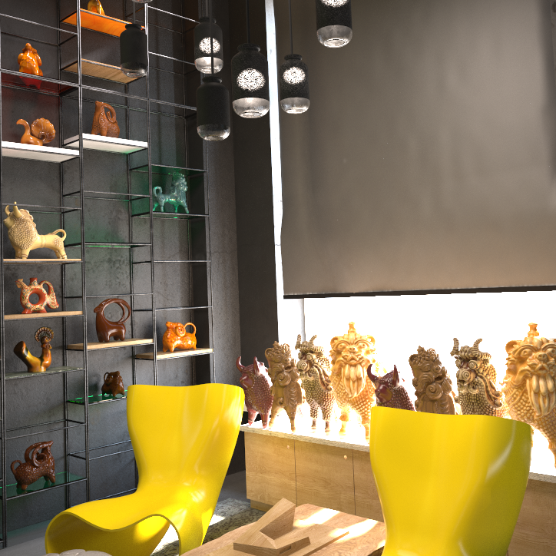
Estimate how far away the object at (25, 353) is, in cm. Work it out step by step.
Endpoints: (41, 327), (41, 372)
Physical size ≈ 27.4 cm
Size in pixels = 372 − 327 = 45 px
Focal length ≈ 680 px
Distance = focal length × physical size / size in pixels = 680 × 27.4 / 45 = 414.0 cm
